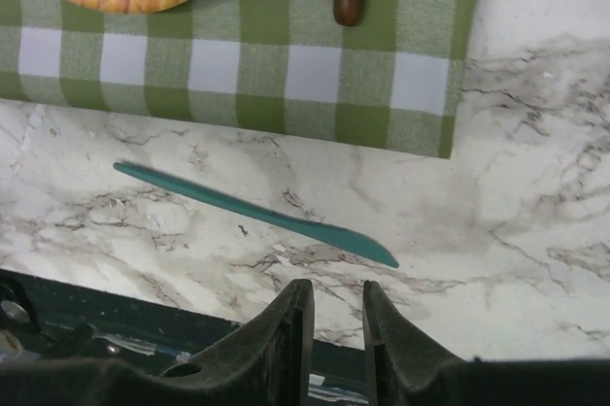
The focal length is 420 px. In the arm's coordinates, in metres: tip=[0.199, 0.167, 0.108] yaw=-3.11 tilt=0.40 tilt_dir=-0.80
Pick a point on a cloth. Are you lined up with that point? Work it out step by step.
Cloth: at (245, 63)
Where the gripper would land: (391, 174)
Offset right in the image ≈ -0.070 m
Offset up in the image ≈ 0.057 m
Image right, in the arm's axes = (cos(yaw), sin(yaw)) = (cos(-3.11), sin(-3.11)) = (-1.000, -0.032)
Image up, in the arm's axes = (-sin(yaw), cos(yaw)) = (0.032, -1.000)
Move = offset right · image right + offset up · image up = -0.070 · (-1.000, -0.032) + 0.057 · (0.032, -1.000) = (0.072, -0.055) m
New position = tip + move = (0.199, 0.167) + (0.072, -0.055) = (0.271, 0.112) m
Distance to move = √(0.072² + (-0.055)²) = 0.091 m
Lined up (within 0.02 m)? 0.091 ≥ 0.02, so no
